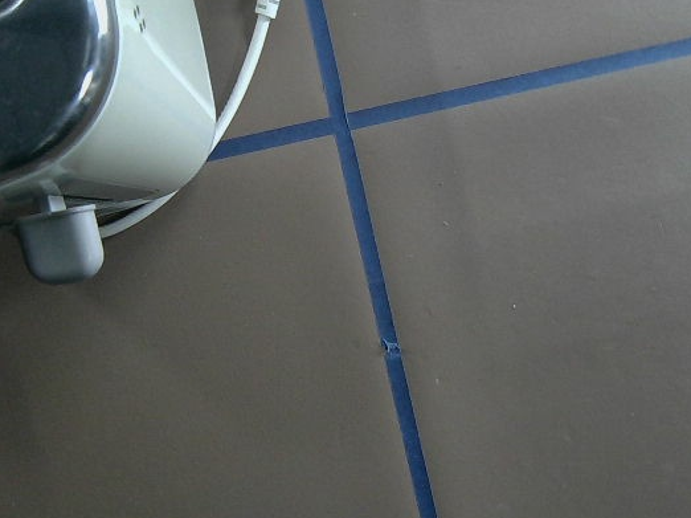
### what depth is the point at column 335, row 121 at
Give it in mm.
354 millimeters.

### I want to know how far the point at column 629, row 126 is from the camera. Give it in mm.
357 millimeters.

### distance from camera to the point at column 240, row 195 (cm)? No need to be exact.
36 centimeters.

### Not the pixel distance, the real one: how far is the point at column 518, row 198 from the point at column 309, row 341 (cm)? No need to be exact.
15 centimeters.

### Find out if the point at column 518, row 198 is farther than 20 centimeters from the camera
Yes.

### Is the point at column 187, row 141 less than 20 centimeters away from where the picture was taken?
No.

